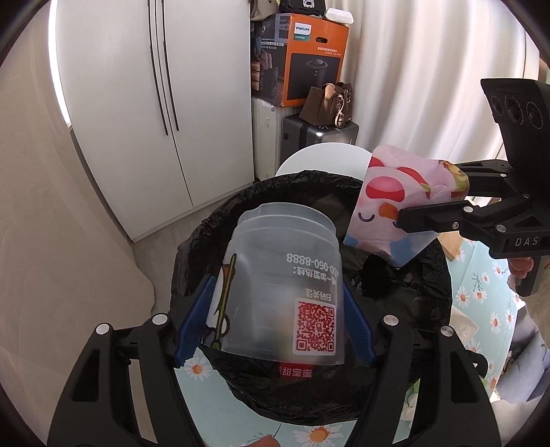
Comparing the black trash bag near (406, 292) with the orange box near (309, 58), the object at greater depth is the orange box.
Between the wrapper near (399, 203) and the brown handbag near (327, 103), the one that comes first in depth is the wrapper.
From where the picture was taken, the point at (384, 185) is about 5 inches away.
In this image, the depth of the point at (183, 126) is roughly 38 inches.
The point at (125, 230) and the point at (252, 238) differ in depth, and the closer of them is the point at (252, 238).
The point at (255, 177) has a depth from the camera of 62 inches.
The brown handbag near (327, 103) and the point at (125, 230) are 54 inches apart.
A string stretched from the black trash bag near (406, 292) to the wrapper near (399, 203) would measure 5 inches.
